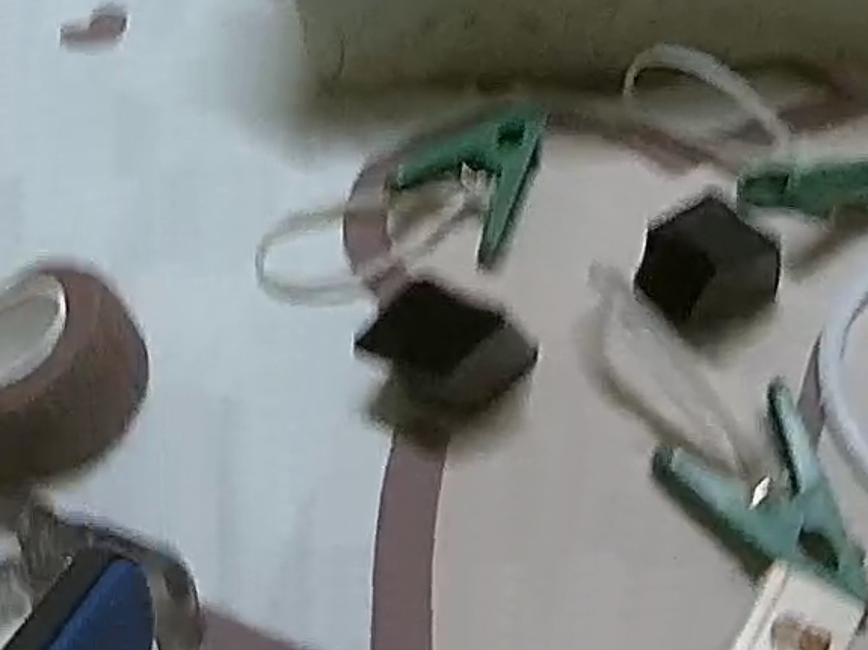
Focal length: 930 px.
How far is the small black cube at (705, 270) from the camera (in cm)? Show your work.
True span ≈ 2.8 cm
Opposite edges: (665, 318), (749, 220)
Span in pixels = √((749 − 665)² + (318 − 220)²) = 129 px
Distance from the camera = focal length × true span ÷ span in pixels = 930 × 2.8 ÷ 129 = 20.2 cm
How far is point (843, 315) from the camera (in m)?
0.206
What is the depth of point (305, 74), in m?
0.274
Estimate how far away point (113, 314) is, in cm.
18.8
